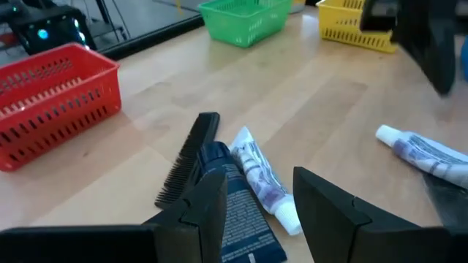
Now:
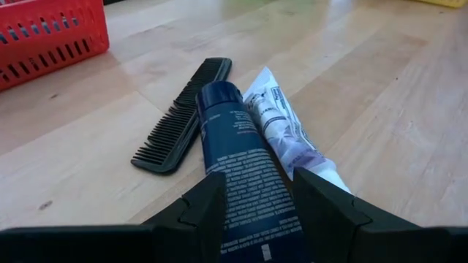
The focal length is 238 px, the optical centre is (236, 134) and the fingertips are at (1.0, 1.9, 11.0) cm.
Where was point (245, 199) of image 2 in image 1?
[236, 225]
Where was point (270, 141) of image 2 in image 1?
[250, 183]
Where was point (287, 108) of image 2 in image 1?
[260, 157]
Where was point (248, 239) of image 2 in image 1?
[239, 251]
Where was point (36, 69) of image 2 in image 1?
[69, 133]
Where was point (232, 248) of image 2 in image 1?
[229, 258]
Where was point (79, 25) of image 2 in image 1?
[100, 97]
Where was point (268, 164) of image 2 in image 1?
[250, 199]
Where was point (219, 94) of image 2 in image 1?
[213, 152]
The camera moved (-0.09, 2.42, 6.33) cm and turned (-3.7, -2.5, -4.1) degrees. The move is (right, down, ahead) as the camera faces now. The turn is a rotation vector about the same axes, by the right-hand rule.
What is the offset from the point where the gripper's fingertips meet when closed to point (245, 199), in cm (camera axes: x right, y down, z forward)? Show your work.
Match in image 1: (236, 225)
Lens distortion: small
Without the rotation = (236, 225) rotated by (3.7, 2.5, 4.1) degrees = (240, 208)
Shift in y = 208 − 199 = 9 px, too small to triangulate
Depth ≈ 10.5 cm
Right of the camera = (x − centre x) × depth ÷ focal length = (245 − 236) × 10.5 ÷ 238 = 0.4 cm
Down from the camera = (y − centre y) × depth ÷ focal length = (199 − 134) × 10.5 ÷ 238 = 2.9 cm
Offset = (right, down, depth) − fingertips = (0.4, 2.9, 10.5) − (1.0, 1.9, 11.0) = (-0.6, 1.0, -0.5) cm
Would the fingertips close on that exact spot? yes
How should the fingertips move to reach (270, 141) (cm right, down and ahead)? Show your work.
Match in image 1: (250, 183)
Lens distortion: small
Without the rotation = (250, 183) rotated by (3.7, 2.5, 4.1) degrees = (257, 169)
Shift in y = 169 − 141 = 28 px
Pixels from centre = 169 − 134 = 35 px
Depth = (focal length × move down − pixels from centre × move ahead) ÷ shift = (238 × 2.42 − 35 × 6.33) ÷ 28 = (575.96 − 221.55) ÷ 28 = 354.41 ÷ 28 = 12.7 cm
Right of the camera = (x − centre x) × depth ÷ focal length = (270 − 236) × 12.7 ÷ 238 = 1.8 cm
Down from the camera = (y − centre y) × depth ÷ focal length = (141 − 134) × 12.7 ÷ 238 = 0.4 cm
Offset = (right, down, depth) − fingertips = (1.8, 0.4, 12.7) − (1.0, 1.9, 11.0) = (0.8, -1.5, 1.7) cm
Would the fingertips close on that exact spot? no
